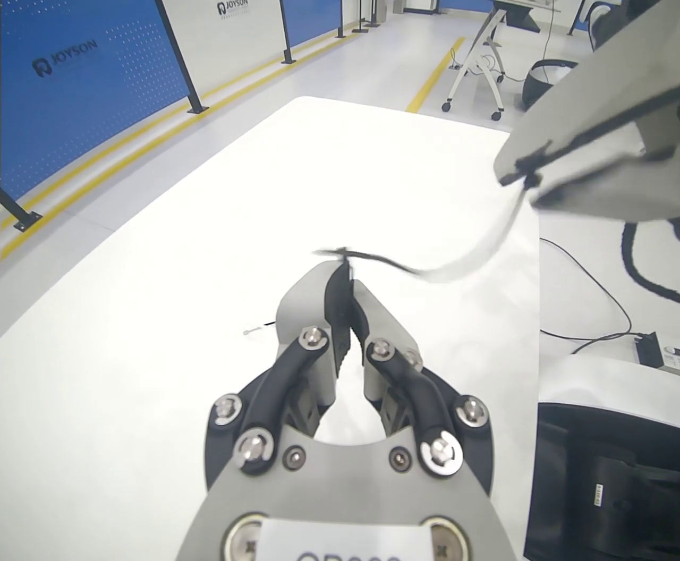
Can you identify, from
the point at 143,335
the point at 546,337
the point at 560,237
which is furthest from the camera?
the point at 560,237

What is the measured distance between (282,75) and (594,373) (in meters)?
3.282

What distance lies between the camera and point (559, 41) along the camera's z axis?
10.699ft

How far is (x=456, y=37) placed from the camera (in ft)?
10.893

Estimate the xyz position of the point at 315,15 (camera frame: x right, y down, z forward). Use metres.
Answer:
(-0.357, -3.055, 2.736)

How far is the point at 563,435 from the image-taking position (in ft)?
1.644

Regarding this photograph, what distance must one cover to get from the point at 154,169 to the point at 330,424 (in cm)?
197.9

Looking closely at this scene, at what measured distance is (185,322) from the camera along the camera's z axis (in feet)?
0.941

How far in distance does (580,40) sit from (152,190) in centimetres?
605.3

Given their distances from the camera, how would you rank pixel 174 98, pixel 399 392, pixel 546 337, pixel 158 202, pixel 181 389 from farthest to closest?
pixel 174 98
pixel 546 337
pixel 158 202
pixel 181 389
pixel 399 392

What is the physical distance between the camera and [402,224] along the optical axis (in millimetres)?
377

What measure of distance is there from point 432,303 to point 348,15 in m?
4.727

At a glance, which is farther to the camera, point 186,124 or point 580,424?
point 186,124

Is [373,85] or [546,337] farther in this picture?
[373,85]

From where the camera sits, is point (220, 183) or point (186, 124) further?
point (186, 124)

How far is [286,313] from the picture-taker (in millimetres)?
88

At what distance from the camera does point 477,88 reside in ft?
7.203

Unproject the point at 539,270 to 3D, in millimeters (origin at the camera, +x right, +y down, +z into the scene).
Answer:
(253, -13, 325)

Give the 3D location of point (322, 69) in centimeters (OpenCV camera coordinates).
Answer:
(-25.8, -223.1, 259.4)

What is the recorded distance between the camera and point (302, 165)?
1.542 ft

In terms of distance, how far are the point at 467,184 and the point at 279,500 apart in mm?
489

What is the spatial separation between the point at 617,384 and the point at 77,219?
220.3 centimetres

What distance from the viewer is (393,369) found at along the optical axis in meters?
0.075
